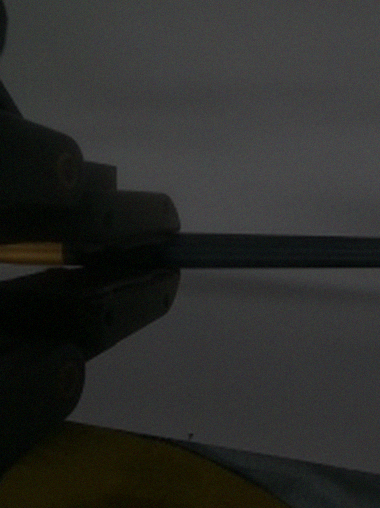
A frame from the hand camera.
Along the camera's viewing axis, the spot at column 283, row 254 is 0.100 meters out.
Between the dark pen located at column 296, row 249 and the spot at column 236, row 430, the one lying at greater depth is the spot at column 236, row 430.
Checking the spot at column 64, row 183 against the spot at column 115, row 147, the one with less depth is the spot at column 64, row 183.
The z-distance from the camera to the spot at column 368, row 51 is 0.172 meters.
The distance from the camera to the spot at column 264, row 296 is 0.180 meters.
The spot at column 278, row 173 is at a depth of 0.174 meters.
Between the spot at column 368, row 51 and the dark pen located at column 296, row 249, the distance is 0.115 meters.
